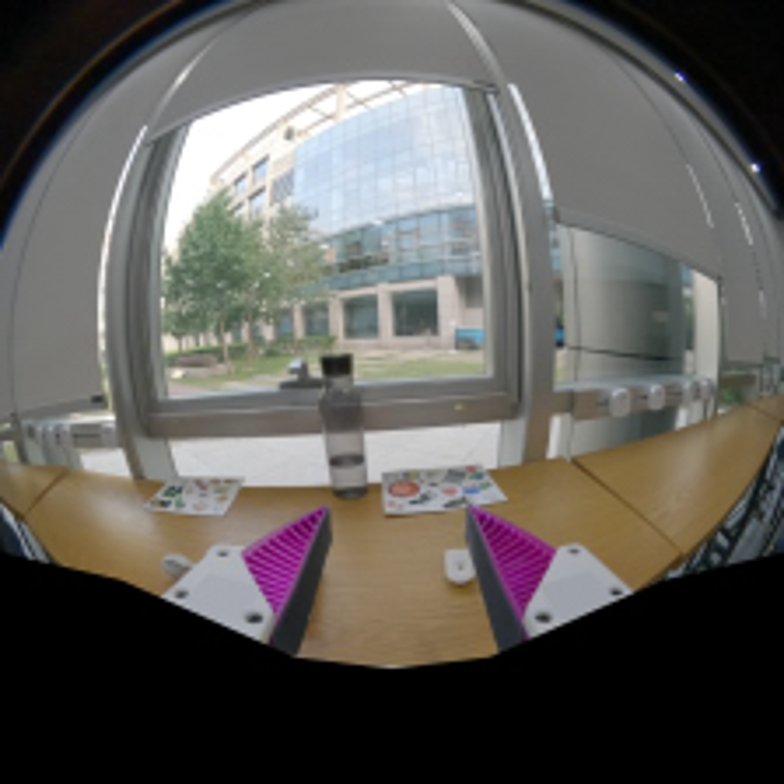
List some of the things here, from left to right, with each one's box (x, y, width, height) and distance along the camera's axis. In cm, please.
sticker sheet: [144, 476, 101, 38], 50.1 cm
white plastic object: [161, 553, 31, 25], 26.7 cm
clear water bottle: [318, 354, 50, 146], 48.7 cm
sticker sheet: [382, 466, 126, 48], 53.3 cm
white plastic object: [444, 550, 32, 34], 32.1 cm
white plastic object: [609, 388, 21, 28], 63.0 cm

